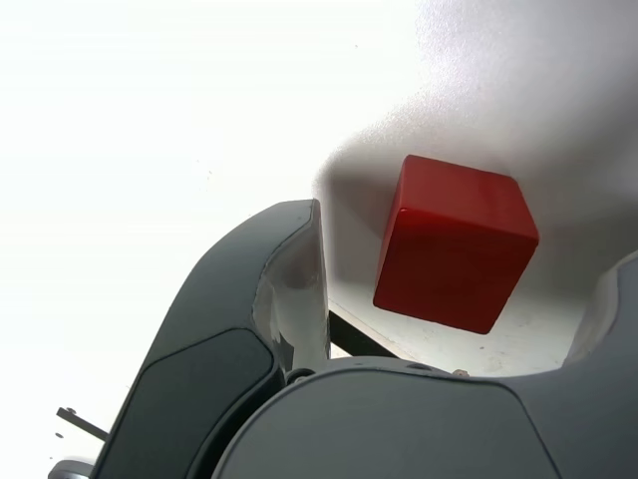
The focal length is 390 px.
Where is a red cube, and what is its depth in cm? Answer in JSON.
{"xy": [462, 237], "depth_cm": 11.2}
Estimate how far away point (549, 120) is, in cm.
12.5
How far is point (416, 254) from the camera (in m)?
0.118
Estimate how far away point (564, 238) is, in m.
0.145
